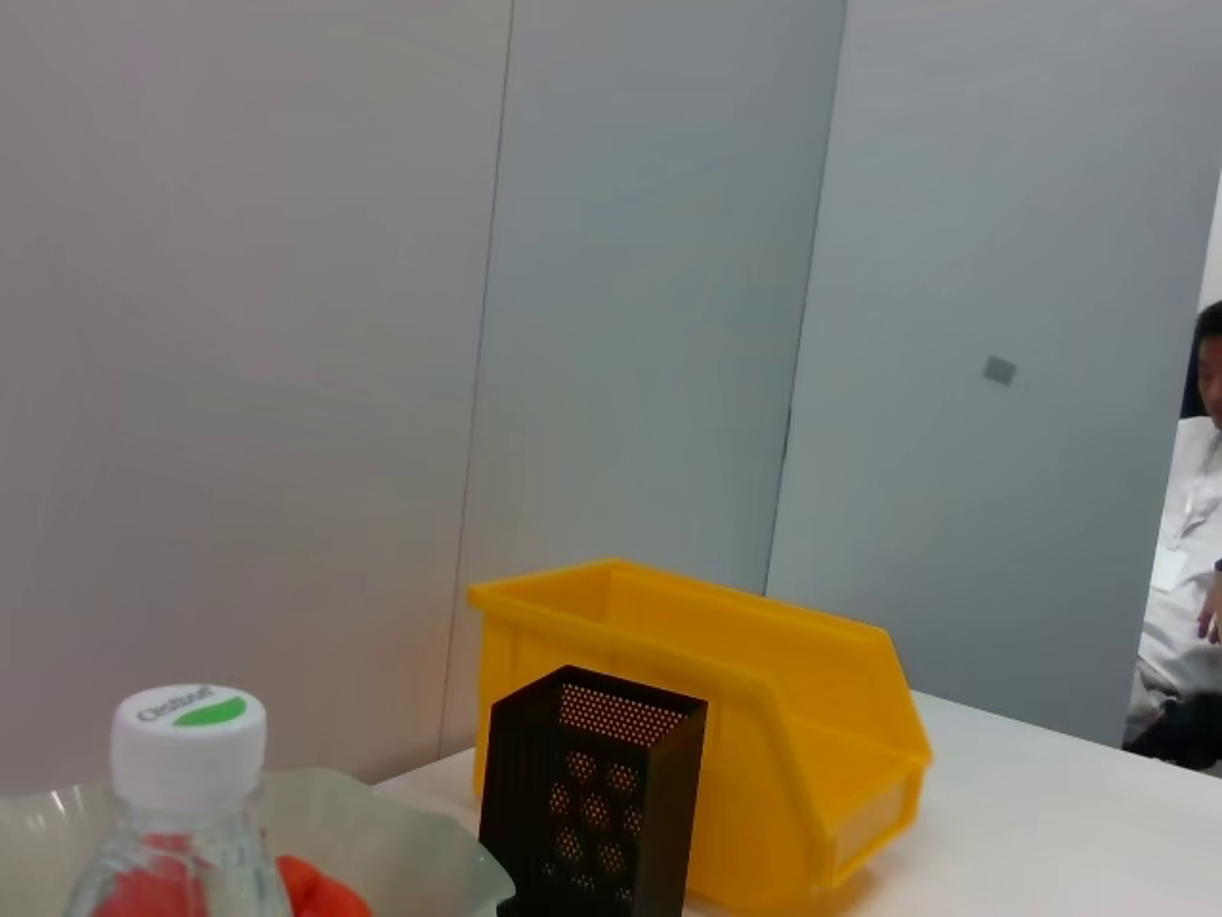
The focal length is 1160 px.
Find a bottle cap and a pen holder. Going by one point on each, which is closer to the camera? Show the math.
Bottle cap: at (188, 744), depth ~ 24.3 cm
Pen holder: at (592, 778), depth ~ 45.9 cm
Compare the depths: 24.3 < 45.9
Answer: bottle cap
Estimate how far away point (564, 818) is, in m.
0.47
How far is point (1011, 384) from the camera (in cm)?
106.8
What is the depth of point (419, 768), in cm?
67.5
